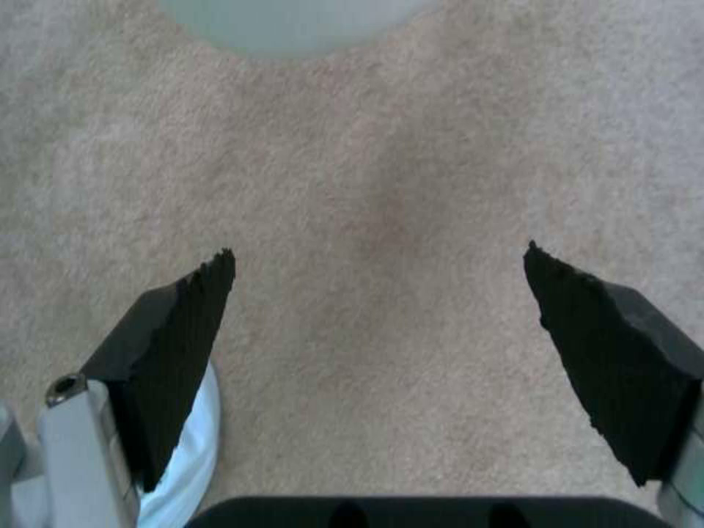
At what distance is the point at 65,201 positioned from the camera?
337 mm

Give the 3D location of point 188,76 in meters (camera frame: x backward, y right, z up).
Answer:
(-0.375, -0.171, 0.148)

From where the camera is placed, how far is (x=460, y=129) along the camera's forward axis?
333 millimetres

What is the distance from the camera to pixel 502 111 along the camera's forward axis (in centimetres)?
33.6

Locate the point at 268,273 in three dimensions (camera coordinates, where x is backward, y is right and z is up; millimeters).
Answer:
(-303, -70, -6)

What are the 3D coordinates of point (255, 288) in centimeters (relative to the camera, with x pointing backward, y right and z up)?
(-29.9, -8.0, -1.5)

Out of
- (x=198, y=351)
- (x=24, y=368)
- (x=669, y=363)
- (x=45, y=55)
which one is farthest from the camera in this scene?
(x=45, y=55)

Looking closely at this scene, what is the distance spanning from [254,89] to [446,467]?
0.31 meters

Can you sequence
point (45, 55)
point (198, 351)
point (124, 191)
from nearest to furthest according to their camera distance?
1. point (198, 351)
2. point (124, 191)
3. point (45, 55)

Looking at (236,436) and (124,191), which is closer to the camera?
(236,436)

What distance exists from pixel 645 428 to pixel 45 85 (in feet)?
1.72

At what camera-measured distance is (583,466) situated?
0.799 ft

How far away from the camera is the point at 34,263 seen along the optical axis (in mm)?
320

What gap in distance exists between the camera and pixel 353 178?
325mm

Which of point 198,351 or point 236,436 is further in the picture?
point 236,436

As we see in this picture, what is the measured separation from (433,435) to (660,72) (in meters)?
0.34

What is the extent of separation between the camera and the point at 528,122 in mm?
330

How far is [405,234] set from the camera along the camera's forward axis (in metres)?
0.30

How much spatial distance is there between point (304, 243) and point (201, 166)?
0.12m

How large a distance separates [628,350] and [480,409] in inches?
7.57

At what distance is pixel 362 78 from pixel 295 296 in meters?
0.18

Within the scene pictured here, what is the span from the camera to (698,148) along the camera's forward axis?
1.015ft

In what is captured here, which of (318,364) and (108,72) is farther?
(108,72)
